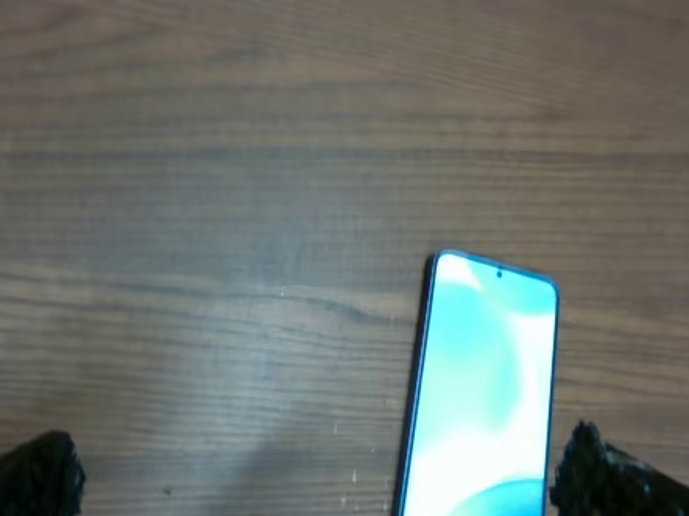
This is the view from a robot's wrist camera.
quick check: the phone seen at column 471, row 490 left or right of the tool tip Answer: right
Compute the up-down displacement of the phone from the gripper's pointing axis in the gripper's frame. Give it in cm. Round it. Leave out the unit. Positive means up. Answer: -12
